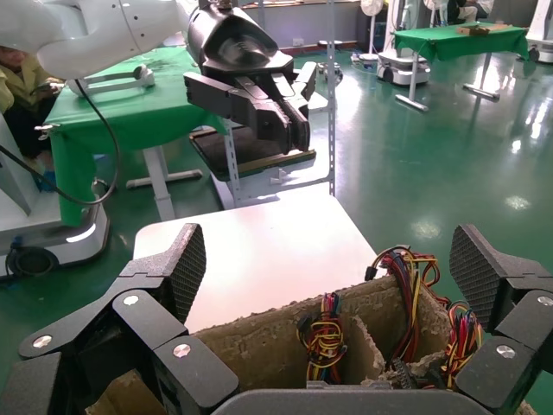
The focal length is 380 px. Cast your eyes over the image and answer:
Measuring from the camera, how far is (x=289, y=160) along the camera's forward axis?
189.8cm

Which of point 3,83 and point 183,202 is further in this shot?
point 183,202

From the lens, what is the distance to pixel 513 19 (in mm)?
4689

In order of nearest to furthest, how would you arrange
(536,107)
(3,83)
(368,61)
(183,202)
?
(3,83) → (183,202) → (536,107) → (368,61)

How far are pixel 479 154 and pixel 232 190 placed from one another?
2.020 meters

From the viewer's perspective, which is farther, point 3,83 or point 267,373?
point 3,83

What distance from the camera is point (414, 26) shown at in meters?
3.962

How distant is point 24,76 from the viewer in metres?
1.911

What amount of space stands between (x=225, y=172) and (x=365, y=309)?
1423 millimetres

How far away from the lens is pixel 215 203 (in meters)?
2.390

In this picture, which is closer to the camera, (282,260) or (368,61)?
(282,260)

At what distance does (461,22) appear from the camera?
388.5cm

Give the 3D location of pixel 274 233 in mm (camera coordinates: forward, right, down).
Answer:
(1020, -4, 71)

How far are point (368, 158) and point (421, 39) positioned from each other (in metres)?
1.336

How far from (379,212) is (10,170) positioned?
1.859m

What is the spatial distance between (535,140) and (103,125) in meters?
3.089

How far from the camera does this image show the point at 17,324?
5.546 feet

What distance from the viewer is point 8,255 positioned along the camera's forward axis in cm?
182.1

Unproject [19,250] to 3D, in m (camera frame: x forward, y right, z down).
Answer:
(1.824, -1.191, 0.200)

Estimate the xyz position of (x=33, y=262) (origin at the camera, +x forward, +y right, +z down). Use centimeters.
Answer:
(188.0, -116.5, 26.5)

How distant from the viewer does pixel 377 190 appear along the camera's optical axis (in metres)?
2.391

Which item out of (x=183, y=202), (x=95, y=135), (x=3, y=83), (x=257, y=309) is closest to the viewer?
(x=257, y=309)

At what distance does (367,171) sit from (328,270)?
1858 mm
